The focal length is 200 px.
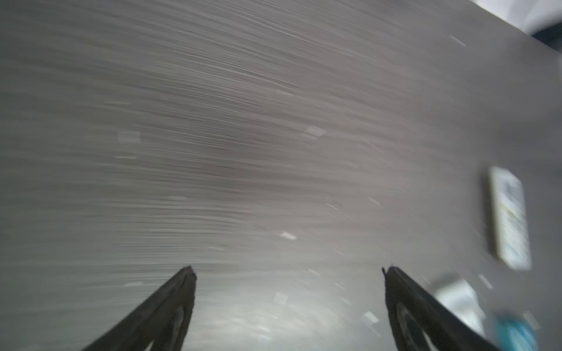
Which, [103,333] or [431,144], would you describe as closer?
[103,333]

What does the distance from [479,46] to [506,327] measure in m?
0.455

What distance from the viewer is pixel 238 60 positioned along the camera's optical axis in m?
0.225

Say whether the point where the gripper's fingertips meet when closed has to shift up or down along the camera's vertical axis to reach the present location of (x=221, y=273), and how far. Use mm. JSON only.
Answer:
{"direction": "down", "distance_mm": 44}

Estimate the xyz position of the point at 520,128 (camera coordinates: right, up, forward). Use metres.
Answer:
(0.459, 0.071, 0.386)

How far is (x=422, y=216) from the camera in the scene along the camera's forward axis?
0.899 ft

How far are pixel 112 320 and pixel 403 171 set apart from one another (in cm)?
34.4

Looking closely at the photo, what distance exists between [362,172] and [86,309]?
292 mm

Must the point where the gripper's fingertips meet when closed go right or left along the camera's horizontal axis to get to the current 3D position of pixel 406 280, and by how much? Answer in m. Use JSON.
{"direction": "right", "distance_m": 0.049}

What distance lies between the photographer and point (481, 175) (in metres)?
0.327

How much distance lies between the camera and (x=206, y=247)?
0.187m

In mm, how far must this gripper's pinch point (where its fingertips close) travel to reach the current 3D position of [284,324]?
143

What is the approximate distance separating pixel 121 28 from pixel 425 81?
40.7 cm

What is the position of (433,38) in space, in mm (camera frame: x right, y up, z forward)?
(254, 211, 343)

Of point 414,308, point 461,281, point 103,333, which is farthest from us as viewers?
point 461,281

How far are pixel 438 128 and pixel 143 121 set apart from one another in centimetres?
39.5

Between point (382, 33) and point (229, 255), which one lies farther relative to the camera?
point (382, 33)

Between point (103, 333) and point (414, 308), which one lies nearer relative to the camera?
point (414, 308)

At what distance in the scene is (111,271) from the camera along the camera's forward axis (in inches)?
6.41

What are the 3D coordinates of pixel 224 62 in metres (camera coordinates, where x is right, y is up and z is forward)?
(-0.071, 0.110, 0.219)

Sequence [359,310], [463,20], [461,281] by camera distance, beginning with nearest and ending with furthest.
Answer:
[359,310] → [461,281] → [463,20]

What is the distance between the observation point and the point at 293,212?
218 millimetres

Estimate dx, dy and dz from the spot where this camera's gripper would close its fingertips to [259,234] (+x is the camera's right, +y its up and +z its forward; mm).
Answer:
(-28, -14, 110)

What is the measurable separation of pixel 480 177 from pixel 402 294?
14.46 inches

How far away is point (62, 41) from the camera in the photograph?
0.176 metres

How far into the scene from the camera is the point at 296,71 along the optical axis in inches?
9.71

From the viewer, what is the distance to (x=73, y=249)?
15.8 cm
